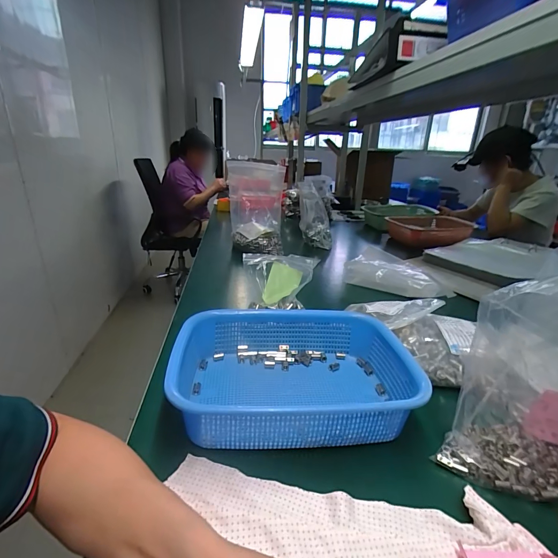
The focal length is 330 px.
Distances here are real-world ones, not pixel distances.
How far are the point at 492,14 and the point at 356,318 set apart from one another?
1.584ft

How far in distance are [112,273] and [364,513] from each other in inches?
101.45

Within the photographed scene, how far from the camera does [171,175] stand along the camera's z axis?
2222mm

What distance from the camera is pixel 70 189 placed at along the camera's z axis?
6.570 ft

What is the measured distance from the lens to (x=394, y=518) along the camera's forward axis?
291 millimetres

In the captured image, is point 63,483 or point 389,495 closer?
point 63,483

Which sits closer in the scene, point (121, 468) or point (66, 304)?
point (121, 468)

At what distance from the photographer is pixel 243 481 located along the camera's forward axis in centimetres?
31.4

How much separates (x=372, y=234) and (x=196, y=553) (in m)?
1.35

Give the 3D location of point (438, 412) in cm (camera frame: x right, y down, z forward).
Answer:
(22.9, 19.0, 47.0)

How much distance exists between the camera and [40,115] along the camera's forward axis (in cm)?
214.2

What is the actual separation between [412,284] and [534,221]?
0.91 meters

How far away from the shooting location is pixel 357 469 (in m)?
0.33

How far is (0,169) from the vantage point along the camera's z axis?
1.76m

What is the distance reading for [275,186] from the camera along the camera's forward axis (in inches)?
104.18

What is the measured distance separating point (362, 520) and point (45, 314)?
2368 mm

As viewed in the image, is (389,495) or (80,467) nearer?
(80,467)

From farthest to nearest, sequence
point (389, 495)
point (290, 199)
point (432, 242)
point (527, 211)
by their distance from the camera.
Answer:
point (290, 199) → point (527, 211) → point (432, 242) → point (389, 495)

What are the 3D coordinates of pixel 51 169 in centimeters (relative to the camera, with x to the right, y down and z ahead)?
(-131.1, -63.2, 189.5)

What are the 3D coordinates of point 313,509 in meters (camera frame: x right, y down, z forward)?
(0.030, 0.206, 0.294)

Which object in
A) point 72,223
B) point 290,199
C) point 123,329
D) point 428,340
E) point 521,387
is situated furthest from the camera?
point 123,329

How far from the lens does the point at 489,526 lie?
0.28m

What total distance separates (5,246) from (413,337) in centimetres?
228.7
